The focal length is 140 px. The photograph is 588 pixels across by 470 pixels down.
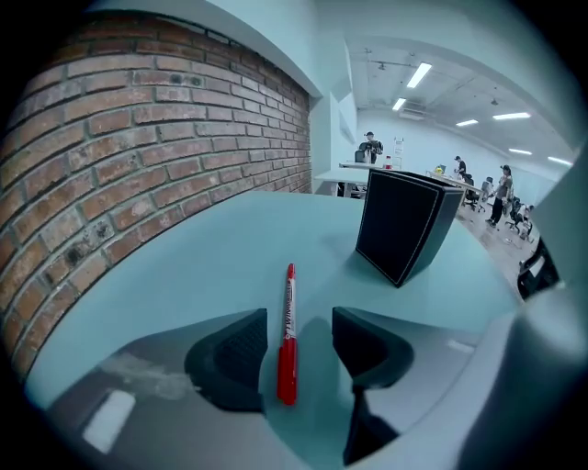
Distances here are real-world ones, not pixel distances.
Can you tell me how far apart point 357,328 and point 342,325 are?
0.054 ft

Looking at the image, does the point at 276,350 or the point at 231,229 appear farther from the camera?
the point at 231,229

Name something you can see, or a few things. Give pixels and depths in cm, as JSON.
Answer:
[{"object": "holder", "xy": [404, 225], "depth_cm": 11.6}, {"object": "marker", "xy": [288, 312], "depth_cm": 12.0}]

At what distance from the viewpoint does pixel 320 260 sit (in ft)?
0.615

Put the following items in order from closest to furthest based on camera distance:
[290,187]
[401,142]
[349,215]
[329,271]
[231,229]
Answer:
[329,271], [231,229], [349,215], [290,187], [401,142]

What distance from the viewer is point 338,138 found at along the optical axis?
1.184 m

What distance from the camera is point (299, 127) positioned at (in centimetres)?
85.6

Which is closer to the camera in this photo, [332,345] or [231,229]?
[332,345]

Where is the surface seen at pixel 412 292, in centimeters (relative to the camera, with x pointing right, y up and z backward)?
(13.5, -6.2, -12.9)

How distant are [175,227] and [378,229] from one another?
1.481ft

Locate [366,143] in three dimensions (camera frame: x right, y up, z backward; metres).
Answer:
(1.412, 1.951, -2.318)

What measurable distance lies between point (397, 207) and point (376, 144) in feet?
14.170

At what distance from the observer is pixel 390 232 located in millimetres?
134

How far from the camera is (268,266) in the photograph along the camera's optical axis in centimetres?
18.1

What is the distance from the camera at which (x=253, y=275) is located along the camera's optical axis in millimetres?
168

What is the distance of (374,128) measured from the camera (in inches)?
142.76

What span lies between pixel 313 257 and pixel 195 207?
406 mm

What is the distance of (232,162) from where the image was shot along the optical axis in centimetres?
46.6
